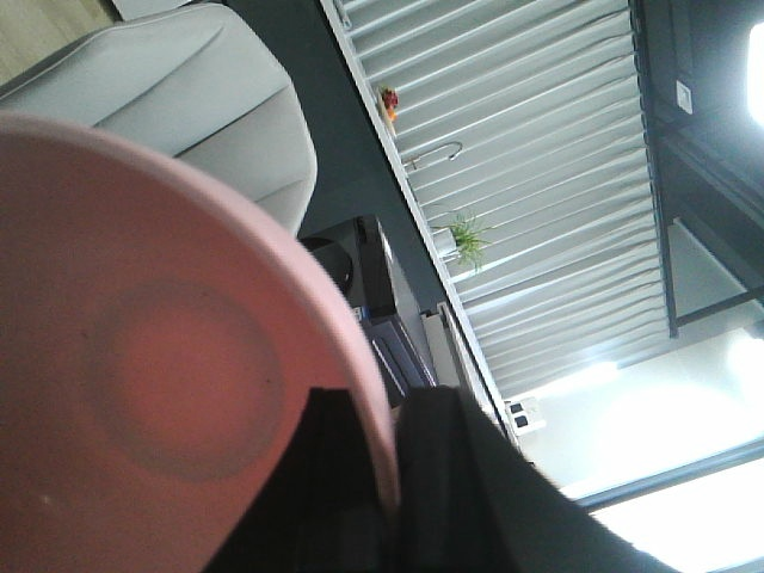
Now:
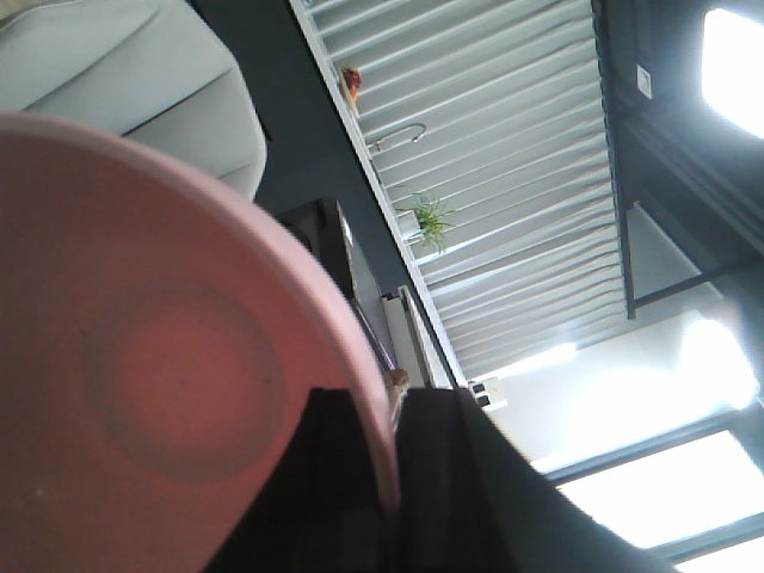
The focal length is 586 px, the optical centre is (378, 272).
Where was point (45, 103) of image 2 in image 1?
[111, 122]
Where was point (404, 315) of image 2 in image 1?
[443, 332]
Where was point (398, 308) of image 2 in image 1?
[437, 325]
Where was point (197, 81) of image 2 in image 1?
[253, 100]
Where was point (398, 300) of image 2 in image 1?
[437, 317]
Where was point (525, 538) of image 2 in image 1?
on the gripper
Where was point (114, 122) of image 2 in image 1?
[172, 140]
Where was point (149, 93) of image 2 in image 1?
[208, 112]
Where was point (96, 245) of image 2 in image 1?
moved
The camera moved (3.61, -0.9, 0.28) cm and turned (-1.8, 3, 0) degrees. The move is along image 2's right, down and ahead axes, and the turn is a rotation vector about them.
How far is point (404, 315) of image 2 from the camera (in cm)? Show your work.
In image 1: (443, 332)
Lens distortion: small
Without the rotation = (443, 332) rotated by (1.8, -3, 0) degrees = (412, 313)
Parallax in x = 412 − 404 = 8 px, too small to triangulate
Depth by eye ≈ 248.2 cm
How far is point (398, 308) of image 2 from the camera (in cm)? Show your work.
In image 1: (437, 325)
Lens distortion: small
Without the rotation = (437, 325) rotated by (1.8, -3, 0) degrees = (406, 306)
Parallax in x = 406 − 398 = 8 px, too small to triangulate
Depth by eye ≈ 251.3 cm
